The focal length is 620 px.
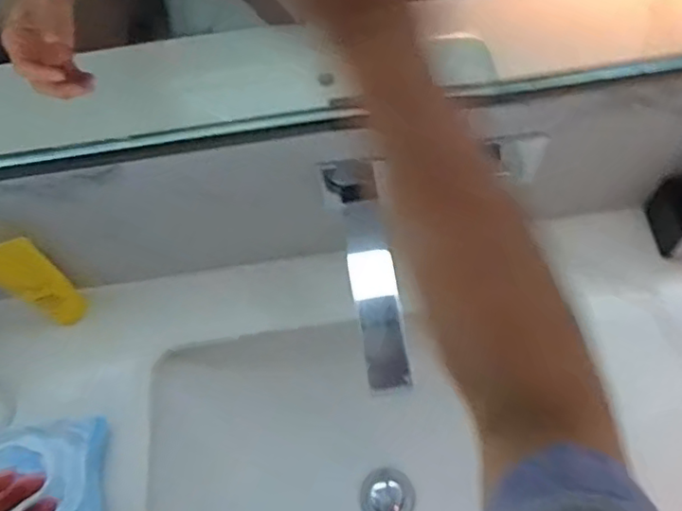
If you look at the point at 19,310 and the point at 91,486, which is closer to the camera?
the point at 91,486

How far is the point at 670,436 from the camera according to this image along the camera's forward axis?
750 mm

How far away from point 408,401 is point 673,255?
342mm

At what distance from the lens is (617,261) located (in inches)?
30.83

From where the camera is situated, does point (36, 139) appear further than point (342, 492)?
Yes

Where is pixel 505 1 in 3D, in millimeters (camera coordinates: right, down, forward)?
(238, -368, 873)

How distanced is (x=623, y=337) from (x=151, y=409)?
57.1 centimetres

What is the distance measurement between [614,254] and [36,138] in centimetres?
97.0

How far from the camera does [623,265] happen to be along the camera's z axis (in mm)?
779

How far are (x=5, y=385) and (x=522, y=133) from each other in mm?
611

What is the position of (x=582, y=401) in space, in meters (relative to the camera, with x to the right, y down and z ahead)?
(0.105, 0.063, 0.274)

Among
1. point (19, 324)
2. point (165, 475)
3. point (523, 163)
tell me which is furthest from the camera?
point (19, 324)

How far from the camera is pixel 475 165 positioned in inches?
10.36

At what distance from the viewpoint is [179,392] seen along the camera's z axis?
0.674 metres

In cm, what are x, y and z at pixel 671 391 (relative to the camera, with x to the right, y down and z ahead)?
(39.8, 16.2, 75.5)

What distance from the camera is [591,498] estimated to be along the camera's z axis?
9.36 inches

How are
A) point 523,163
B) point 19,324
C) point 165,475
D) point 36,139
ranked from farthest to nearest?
1. point 36,139
2. point 19,324
3. point 165,475
4. point 523,163

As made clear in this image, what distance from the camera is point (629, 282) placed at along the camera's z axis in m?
0.777

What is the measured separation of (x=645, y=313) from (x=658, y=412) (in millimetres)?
118

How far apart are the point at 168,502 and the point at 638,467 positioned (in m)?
0.550

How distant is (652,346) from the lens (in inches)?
30.27

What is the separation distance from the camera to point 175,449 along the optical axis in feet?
2.169

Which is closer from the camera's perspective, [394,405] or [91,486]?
[91,486]
